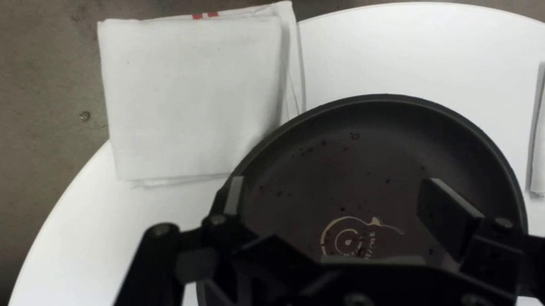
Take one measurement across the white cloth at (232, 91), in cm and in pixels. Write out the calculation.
Physical size: about 17.5 cm
Edge pixels: (106, 105), (301, 84)
Size in the image = sqrt((301 - 106)^2 + (105 - 84)^2) = 196 px
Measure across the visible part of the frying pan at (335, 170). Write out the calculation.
Physical size: about 25.1 cm
Edge pixels: (234, 171), (518, 185)
Size in the image = sqrt((518 - 234)^2 + (185 - 171)^2) = 284 px
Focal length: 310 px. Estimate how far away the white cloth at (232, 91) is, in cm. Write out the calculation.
Depth = focal length * physical size / size in the image = 310 * 17.5 / 196 = 27.7 cm
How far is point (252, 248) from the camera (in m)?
0.093
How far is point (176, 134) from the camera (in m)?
0.281
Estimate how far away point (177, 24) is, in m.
0.270
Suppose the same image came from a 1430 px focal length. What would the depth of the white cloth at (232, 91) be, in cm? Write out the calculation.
Depth = focal length * physical size / size in the image = 1430 * 17.5 / 196 = 127.7 cm
